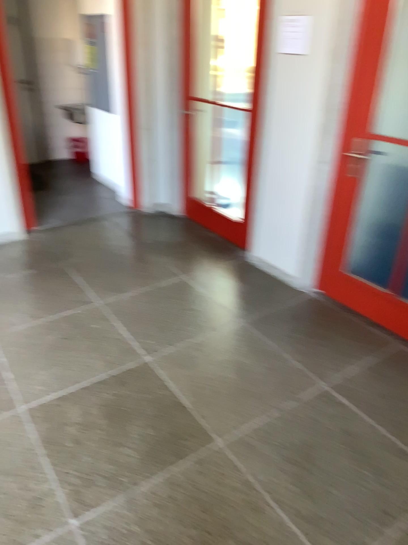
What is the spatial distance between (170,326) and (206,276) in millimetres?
669

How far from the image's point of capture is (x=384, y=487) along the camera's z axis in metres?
1.82

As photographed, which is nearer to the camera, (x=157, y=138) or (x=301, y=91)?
(x=301, y=91)

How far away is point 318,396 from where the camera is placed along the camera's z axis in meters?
2.26

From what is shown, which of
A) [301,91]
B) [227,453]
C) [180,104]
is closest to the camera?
[227,453]

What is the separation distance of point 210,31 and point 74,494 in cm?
346

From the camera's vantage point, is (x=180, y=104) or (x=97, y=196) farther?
(x=97, y=196)

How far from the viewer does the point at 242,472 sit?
73.1 inches

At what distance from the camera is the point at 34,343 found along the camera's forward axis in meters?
2.59

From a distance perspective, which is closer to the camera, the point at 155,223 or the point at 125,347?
the point at 125,347

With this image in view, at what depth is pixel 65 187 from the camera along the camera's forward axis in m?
4.91

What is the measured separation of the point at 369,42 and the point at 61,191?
133 inches

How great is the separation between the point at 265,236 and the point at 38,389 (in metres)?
1.96

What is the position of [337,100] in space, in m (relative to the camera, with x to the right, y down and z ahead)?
(0.79, -0.97, 2.65)

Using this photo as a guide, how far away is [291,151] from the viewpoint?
2.97m

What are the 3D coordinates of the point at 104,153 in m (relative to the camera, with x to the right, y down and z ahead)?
(-0.99, -1.13, 4.52)

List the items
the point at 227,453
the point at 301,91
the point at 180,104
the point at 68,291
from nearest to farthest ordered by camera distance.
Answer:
the point at 227,453 < the point at 301,91 < the point at 68,291 < the point at 180,104

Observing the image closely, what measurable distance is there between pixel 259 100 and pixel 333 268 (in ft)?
4.12

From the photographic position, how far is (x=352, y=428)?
2084 millimetres

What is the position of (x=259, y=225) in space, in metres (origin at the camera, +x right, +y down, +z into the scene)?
(0.43, -0.32, 3.50)

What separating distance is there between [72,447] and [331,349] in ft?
4.89

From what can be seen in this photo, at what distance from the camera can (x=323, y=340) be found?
2.67 metres

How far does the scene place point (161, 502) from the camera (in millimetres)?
1733
